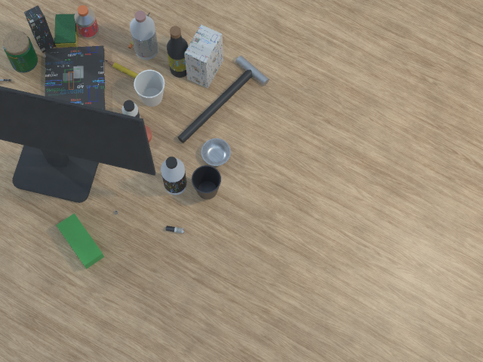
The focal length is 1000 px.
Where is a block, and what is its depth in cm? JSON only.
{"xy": [80, 240], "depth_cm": 271.8}
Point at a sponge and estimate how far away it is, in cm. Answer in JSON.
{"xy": [66, 30], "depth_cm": 293.8}
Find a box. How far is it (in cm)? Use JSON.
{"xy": [204, 56], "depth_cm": 275.7}
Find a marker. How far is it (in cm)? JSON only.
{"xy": [122, 69], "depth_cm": 291.3}
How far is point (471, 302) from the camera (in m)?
2.70
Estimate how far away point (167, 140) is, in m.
2.85
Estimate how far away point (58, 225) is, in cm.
273.3
